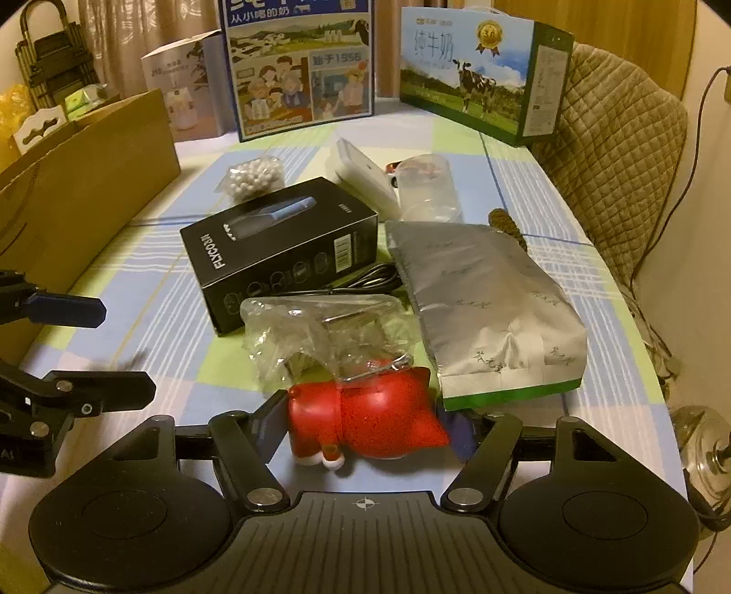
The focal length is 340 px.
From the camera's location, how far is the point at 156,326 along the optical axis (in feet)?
0.732

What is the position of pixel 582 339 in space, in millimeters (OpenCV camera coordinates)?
(106, 11, 143)

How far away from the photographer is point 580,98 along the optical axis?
46.6cm

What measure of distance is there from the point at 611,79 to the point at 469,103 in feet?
1.154

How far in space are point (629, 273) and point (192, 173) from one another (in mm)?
975

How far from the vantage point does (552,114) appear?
41.9 cm

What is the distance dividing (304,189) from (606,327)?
0.260 meters

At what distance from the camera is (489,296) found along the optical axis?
157 mm

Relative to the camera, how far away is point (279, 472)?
0.158m

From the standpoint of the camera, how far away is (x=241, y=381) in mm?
194

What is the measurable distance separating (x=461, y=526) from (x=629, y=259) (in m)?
0.926

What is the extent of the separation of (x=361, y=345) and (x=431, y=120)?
0.503 meters

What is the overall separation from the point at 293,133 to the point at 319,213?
31.7 cm

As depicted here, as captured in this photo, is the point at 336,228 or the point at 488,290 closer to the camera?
the point at 488,290

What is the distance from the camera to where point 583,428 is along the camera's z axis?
0.247 feet

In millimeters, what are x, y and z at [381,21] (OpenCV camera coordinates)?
(37, -630, 529)

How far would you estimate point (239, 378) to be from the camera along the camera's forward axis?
0.196 meters

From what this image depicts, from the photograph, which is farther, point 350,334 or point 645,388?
point 645,388

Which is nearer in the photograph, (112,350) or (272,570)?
(272,570)

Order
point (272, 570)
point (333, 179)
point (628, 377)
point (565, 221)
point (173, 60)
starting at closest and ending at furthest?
point (272, 570) → point (628, 377) → point (333, 179) → point (565, 221) → point (173, 60)

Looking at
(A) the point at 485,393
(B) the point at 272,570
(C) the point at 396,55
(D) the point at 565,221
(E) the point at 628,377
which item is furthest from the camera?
(C) the point at 396,55

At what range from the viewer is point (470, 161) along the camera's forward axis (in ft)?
1.280

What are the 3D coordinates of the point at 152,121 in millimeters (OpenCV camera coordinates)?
(-259, -238, 309)
